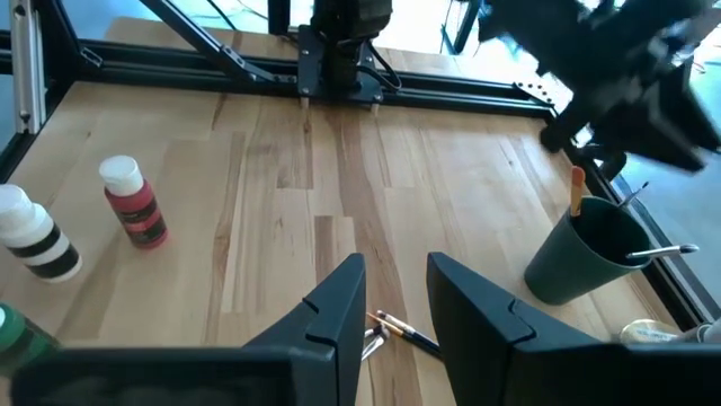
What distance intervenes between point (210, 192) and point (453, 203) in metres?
0.295

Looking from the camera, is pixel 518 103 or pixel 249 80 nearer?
pixel 249 80

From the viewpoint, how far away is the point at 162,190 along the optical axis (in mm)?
401

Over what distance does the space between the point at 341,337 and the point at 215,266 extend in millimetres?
333

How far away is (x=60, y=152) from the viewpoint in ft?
1.335

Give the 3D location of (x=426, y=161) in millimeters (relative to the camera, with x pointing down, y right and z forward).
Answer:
(-58, 82, 512)

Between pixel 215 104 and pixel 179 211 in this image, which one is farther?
pixel 215 104

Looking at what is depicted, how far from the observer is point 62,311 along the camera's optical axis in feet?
1.002

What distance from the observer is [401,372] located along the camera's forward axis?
32.5 centimetres

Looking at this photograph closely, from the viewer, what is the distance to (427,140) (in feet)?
1.787

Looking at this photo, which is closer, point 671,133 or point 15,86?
point 671,133

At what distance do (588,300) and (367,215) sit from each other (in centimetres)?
27.0

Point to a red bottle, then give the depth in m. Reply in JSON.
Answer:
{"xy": [133, 202], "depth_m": 0.306}

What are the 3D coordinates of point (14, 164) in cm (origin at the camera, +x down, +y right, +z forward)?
(-4.2, -38.0, 38.7)

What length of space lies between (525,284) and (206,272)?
0.340 metres

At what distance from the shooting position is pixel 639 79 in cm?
27.0

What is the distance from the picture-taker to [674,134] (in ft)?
0.880

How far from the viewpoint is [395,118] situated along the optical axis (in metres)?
0.563
